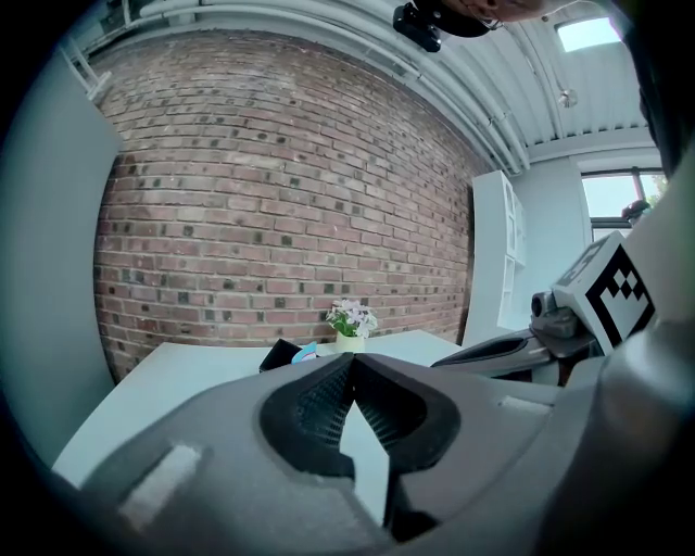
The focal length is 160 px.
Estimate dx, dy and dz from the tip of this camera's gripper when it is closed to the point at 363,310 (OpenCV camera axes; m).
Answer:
(0.042, 0.074, 0.488)

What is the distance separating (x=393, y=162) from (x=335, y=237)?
0.544 m

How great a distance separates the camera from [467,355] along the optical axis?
126mm

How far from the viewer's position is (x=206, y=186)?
0.420 metres

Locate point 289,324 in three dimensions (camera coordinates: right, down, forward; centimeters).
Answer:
(-23.2, 18.7, 59.5)

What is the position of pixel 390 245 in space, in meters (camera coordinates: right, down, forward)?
(0.198, -0.145, 0.776)

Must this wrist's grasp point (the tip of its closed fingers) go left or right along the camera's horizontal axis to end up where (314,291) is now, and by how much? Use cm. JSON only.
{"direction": "left", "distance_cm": 14.7}

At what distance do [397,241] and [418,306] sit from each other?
1.322 ft

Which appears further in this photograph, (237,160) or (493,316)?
(493,316)

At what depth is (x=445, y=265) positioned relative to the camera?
39.32 inches

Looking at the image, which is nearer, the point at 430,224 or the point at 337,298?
the point at 337,298

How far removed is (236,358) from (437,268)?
109.7cm

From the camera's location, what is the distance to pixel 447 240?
3.264ft

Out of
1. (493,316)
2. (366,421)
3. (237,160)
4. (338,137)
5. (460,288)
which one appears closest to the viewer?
(366,421)

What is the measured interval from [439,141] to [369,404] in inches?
59.98

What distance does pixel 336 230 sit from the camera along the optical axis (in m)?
0.649

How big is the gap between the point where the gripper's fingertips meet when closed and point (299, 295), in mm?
535

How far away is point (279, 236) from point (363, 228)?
35.1 cm

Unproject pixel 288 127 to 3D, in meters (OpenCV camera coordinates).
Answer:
(-0.253, -0.612, 0.514)

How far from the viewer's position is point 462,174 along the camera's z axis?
1.068m

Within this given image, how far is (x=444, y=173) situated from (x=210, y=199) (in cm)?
135.0

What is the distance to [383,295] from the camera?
30.78 inches

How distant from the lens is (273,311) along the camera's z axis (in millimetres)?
565

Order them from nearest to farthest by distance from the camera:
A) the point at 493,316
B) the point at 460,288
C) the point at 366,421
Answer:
the point at 366,421 < the point at 493,316 < the point at 460,288

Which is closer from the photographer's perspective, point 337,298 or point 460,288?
point 337,298

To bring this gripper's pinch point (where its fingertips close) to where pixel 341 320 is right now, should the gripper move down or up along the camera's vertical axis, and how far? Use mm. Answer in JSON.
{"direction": "down", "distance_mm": 111}

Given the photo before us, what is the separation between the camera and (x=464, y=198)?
1.082 metres
